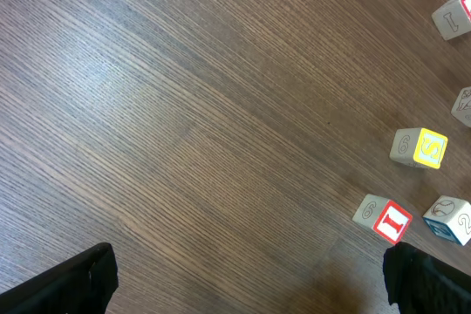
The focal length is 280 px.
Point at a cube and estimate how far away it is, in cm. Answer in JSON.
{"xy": [453, 221], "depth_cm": 25.2}
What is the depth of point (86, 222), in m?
0.21
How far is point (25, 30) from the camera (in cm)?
20.1
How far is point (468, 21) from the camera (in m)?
0.25
